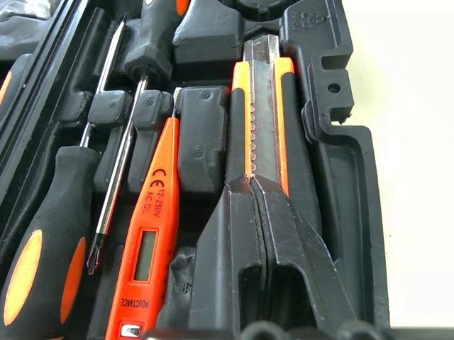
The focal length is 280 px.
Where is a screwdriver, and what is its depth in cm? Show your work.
Position in the image: (43, 280)
Edges: (29, 225), (85, 243)
Size in pixels = sqrt((85 - 29)^2 + (243 - 225)^2) = 59 px
Physical size: about 2.3 cm
Depth = focal length * physical size / size in pixels = 280 * 2.3 / 59 = 10.9 cm
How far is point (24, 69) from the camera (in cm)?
15.3
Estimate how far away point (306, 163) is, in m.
0.110
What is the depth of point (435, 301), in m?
0.097
